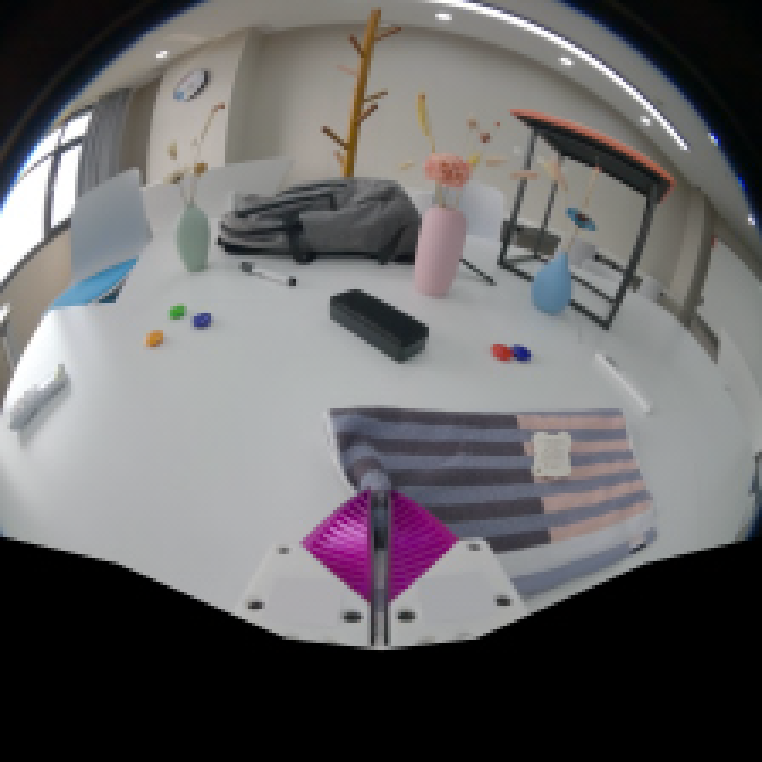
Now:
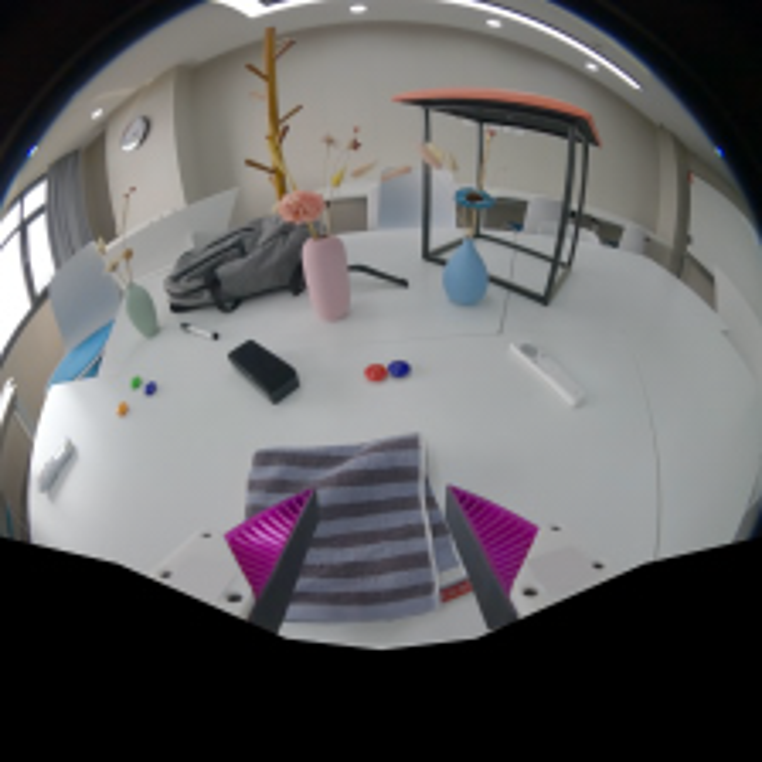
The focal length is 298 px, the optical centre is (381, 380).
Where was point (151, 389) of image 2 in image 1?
[202, 321]
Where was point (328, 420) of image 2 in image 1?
[466, 388]
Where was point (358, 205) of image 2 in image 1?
hidden
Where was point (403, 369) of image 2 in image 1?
[523, 353]
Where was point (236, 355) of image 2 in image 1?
[343, 300]
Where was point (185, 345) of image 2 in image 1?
[248, 285]
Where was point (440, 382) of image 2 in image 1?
[554, 373]
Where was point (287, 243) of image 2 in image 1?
[386, 208]
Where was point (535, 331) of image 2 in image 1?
[606, 349]
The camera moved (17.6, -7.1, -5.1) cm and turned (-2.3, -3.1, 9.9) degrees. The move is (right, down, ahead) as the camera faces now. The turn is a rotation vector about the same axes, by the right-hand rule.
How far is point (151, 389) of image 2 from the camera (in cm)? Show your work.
Same point in image 1: (202, 321)
Lens distortion: too large to triangulate
Estimated depth: about 41.1 cm
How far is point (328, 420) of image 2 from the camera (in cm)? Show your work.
Same point in image 1: (466, 388)
Lens distortion: small
Corrected for the turn = (466, 388) rotated by (2.3, 3.1, -9.9) degrees = (483, 360)
Parallax in x = 483 - 328 = 155 px
Pixels from centre = 483 - 381 = 102 px
Depth = (focal length * move right - pixels from centre * move ahead) / parallax = (298 * 17.6 - 102 * (-5.1)) / 155 = (5244.8 - (-520.2)) / 155 = 5765 / 155 = 37.2 cm
